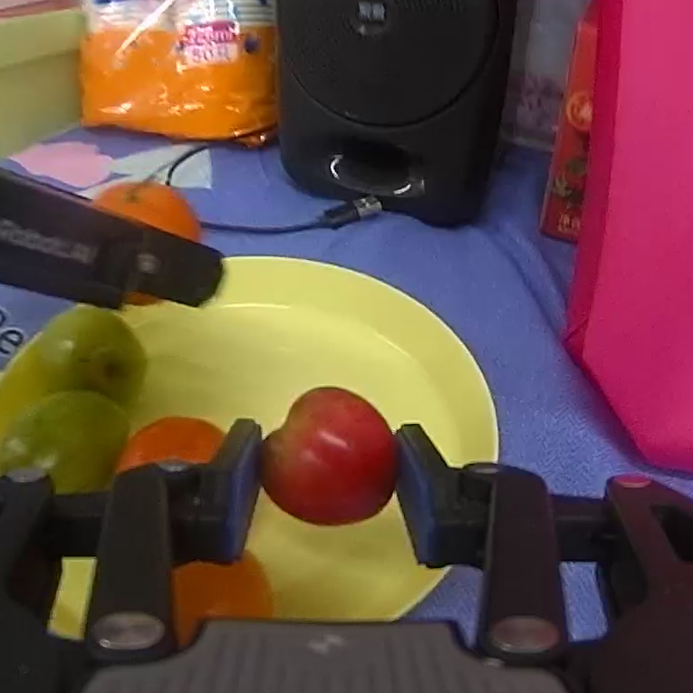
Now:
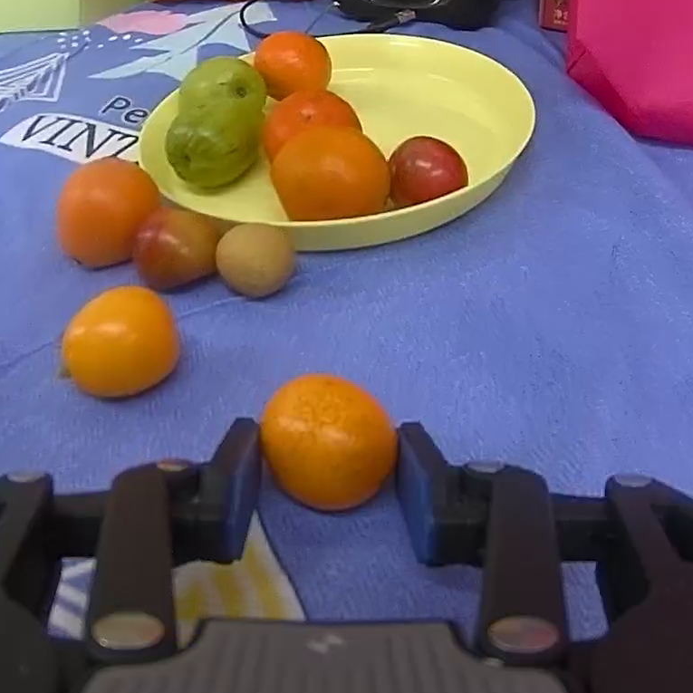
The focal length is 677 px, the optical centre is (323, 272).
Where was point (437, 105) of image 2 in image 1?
[381, 386]
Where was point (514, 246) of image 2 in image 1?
hidden
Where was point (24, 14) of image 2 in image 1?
out of view
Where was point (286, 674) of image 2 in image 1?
on the gripper
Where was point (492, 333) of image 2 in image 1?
out of view
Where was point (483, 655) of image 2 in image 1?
on the gripper
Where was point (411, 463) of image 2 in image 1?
on the gripper
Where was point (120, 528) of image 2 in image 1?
on the gripper
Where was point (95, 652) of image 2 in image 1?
on the gripper
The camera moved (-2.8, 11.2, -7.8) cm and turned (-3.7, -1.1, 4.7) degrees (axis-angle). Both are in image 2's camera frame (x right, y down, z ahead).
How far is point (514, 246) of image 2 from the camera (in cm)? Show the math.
Match in image 1: hidden, so can't triangulate
Depth ≈ 24.5 cm
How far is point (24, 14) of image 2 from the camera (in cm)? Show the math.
Match in image 1: out of view, so can't triangulate
Depth ≈ 50.7 cm
